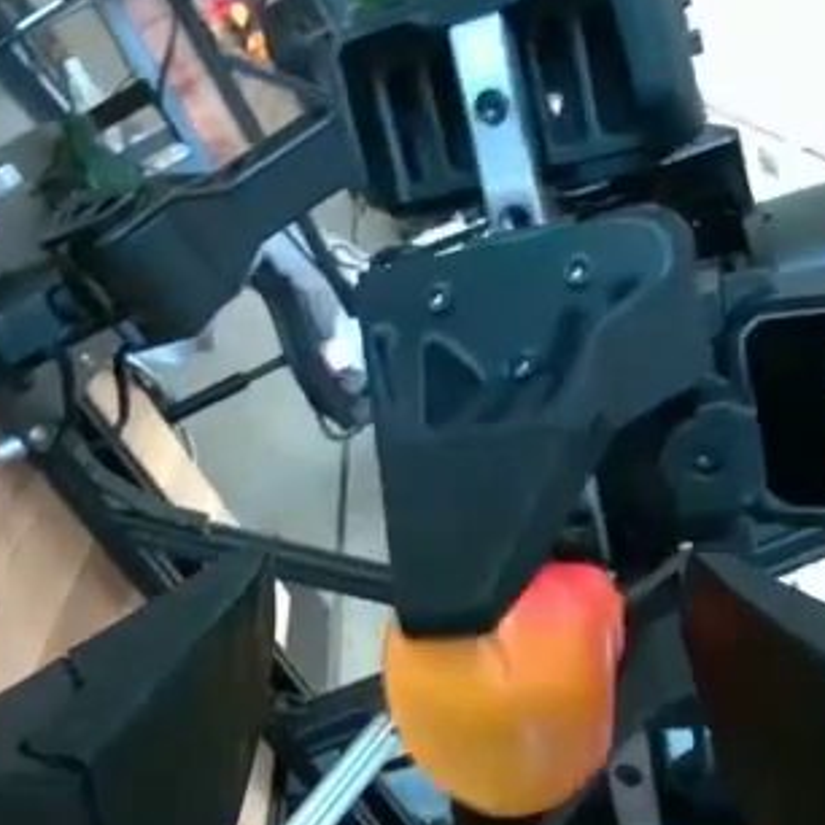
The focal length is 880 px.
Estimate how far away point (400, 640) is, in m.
0.107
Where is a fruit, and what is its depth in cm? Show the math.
Pixel: (513, 683)
Edges: (495, 625), (564, 804)
Span in pixels = √((564 - 495)² + (804 - 625)²) = 192 px
Real span ≈ 2.4 cm
Depth = focal length · real span / span in pixels = 880 · 2.4 / 192 = 11.0 cm
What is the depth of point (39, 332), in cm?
49.5
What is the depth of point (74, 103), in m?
2.581
